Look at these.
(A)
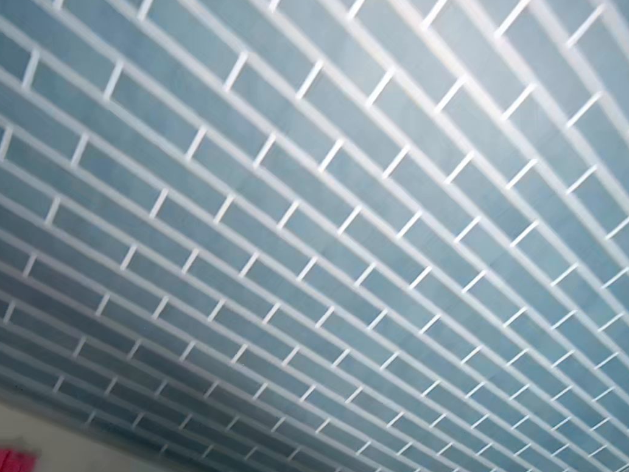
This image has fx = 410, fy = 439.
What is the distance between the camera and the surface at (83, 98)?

Around 45.0 cm

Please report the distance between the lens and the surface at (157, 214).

Around 49.9 cm

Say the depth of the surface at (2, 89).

Around 44.7 cm

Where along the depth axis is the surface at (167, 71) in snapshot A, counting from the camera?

Around 44.2 cm

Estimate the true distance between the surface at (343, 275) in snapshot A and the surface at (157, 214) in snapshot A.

Around 23.5 cm

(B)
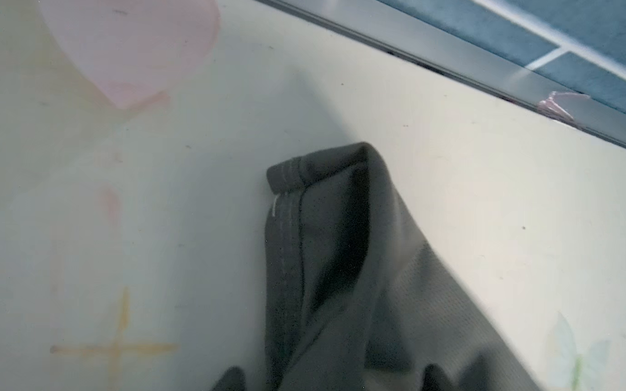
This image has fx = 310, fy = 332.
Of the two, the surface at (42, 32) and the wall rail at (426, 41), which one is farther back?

The wall rail at (426, 41)

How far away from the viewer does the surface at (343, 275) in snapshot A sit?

Around 53.4 cm

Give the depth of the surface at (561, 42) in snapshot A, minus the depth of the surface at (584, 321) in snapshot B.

28.6 cm

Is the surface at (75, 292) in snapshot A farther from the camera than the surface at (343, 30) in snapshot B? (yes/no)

Yes

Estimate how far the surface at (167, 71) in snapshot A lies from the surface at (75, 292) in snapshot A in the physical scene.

Around 29.0 cm

